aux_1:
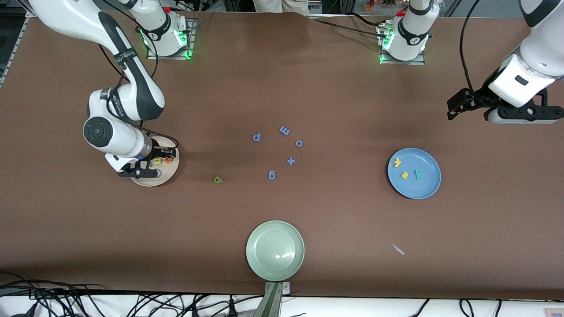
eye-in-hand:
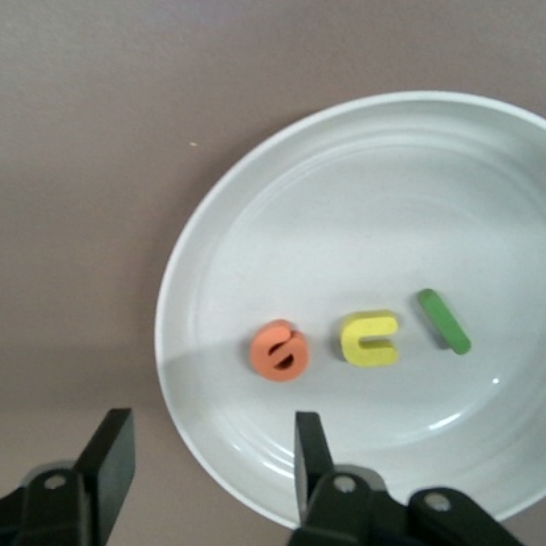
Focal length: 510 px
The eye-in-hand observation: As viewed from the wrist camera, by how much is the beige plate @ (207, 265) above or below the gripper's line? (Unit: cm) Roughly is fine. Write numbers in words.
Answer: up by five centimetres
